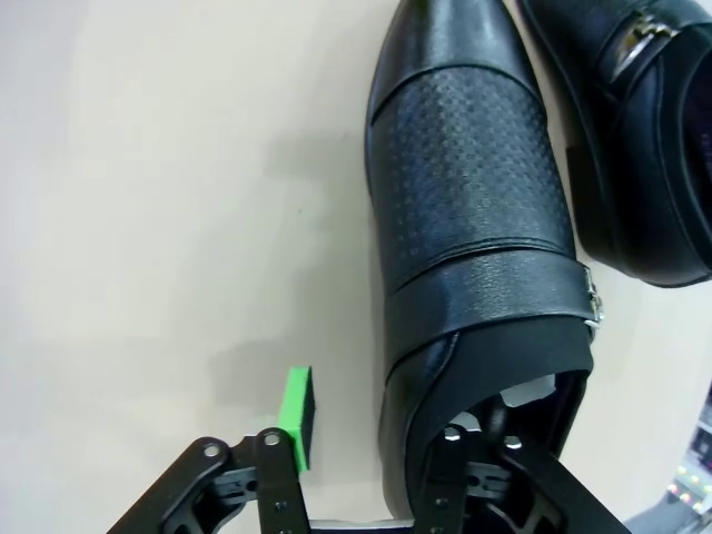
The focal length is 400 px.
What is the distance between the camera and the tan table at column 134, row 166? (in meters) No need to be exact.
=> 0.16 m
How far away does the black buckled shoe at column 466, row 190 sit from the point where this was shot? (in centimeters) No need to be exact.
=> 13 cm
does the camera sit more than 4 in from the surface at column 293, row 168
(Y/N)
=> Y
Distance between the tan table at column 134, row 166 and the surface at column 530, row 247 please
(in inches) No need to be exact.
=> 7 in
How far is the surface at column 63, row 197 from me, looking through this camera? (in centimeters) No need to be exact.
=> 16 cm
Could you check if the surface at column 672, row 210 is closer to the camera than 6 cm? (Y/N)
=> N
